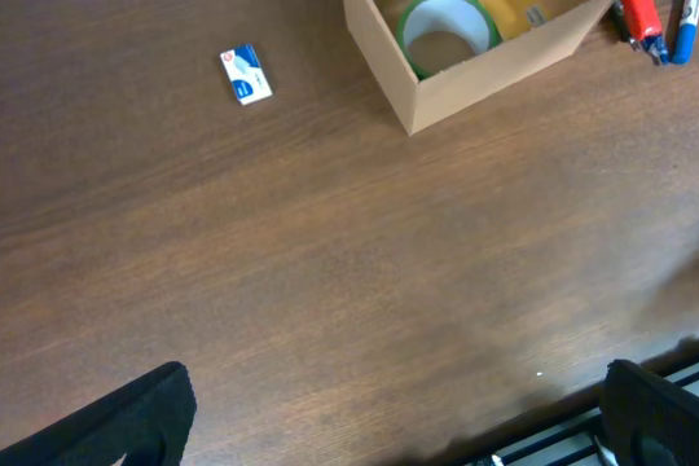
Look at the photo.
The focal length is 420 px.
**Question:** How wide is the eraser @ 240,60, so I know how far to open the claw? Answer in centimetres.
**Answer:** approx. 3.0 cm

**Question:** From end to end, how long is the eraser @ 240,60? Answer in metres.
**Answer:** approx. 0.054 m

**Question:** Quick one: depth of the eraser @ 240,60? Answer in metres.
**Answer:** approx. 0.401 m

